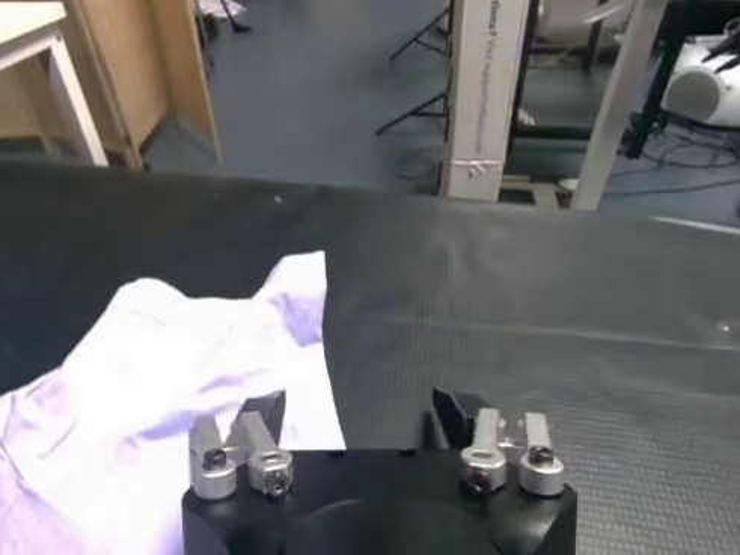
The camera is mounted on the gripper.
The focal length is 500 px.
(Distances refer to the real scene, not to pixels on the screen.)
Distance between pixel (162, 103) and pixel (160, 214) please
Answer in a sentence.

Taking depth into account, pixel (162, 103) and pixel (160, 214) are 207.3 centimeters apart.

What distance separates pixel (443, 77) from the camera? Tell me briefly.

Pixel (443, 77) appears at a camera distance of 274.7 centimeters.

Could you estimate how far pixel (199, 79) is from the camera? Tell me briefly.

Pixel (199, 79) lies at roughly 187.2 centimeters from the camera.

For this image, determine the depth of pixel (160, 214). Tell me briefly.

Measured from the camera, pixel (160, 214) is 36.4 centimeters away.

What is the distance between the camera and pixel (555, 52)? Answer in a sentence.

Relative to the camera, pixel (555, 52) sits at a depth of 298.3 centimeters.

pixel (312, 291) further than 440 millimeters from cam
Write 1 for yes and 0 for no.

0

